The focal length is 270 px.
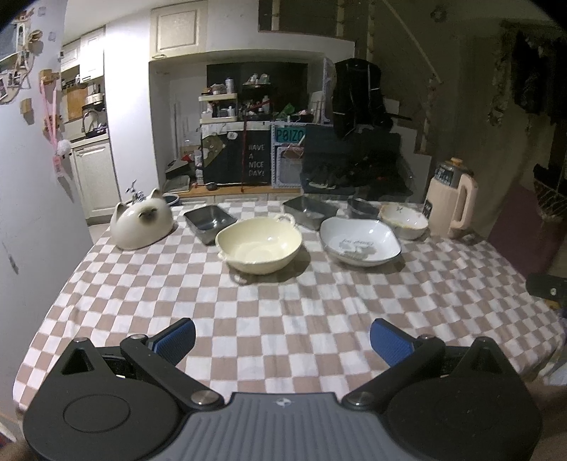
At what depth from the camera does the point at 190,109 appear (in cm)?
220.0

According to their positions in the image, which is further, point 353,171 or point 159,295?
point 353,171

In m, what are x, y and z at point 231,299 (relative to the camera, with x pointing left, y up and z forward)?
(0.093, -0.073, 0.472)

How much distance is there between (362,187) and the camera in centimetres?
195.4

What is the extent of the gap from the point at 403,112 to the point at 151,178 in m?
2.380

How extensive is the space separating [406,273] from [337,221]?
0.714 ft

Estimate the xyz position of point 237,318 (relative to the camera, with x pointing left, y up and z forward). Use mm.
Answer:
(77, -100, 437)

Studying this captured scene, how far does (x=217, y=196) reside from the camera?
227.8cm

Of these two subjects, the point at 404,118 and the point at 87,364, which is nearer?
the point at 87,364

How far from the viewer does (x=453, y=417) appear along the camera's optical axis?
4.5 centimetres

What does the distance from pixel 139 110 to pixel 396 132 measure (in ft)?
7.459

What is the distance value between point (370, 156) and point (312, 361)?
6.986ft

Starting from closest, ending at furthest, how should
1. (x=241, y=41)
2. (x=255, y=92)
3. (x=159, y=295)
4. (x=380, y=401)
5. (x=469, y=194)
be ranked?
(x=380, y=401) → (x=159, y=295) → (x=469, y=194) → (x=241, y=41) → (x=255, y=92)

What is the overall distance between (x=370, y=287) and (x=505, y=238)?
2.454 metres

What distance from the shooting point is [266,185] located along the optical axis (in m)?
2.344

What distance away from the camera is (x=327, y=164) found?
2.055 meters

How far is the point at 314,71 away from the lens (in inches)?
77.43

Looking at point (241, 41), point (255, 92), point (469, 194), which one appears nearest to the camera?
point (469, 194)

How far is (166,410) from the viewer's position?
2.05 inches

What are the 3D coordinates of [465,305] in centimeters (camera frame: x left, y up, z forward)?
(-38.5, -9.6, 45.5)

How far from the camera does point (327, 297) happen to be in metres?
0.484

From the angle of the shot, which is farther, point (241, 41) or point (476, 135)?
point (476, 135)

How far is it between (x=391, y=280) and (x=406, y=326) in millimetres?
130
